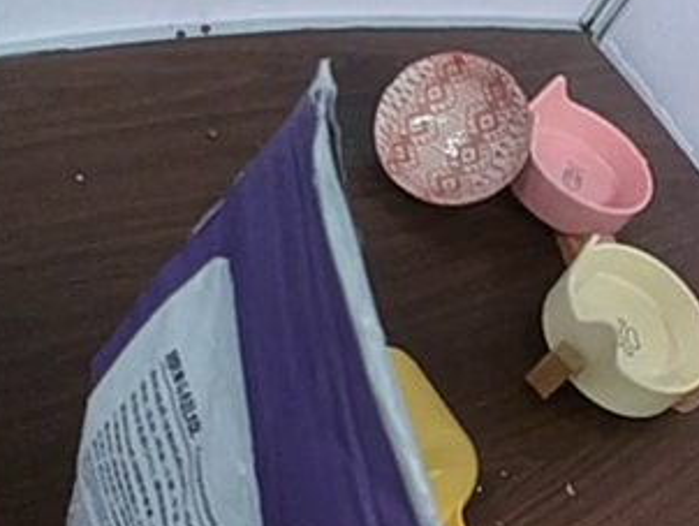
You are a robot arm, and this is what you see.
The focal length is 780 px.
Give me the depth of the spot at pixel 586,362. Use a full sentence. The camera is separated from the spot at pixel 586,362 by 19.3 inches.
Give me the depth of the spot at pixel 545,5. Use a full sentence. The camera is separated from the spot at pixel 545,5 by 33.9 inches.
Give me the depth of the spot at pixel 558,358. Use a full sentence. The camera is separated from the spot at pixel 558,358 by 19.2 inches.
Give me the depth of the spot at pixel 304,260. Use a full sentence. The camera is separated from the spot at pixel 304,260 by 4.7 inches.
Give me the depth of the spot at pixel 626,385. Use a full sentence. The camera is separated from the spot at pixel 626,385 by 19.1 inches.
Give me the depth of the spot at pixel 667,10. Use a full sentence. The camera is separated from the spot at pixel 667,10 by 32.8 inches.
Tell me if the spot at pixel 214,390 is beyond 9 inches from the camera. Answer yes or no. No.
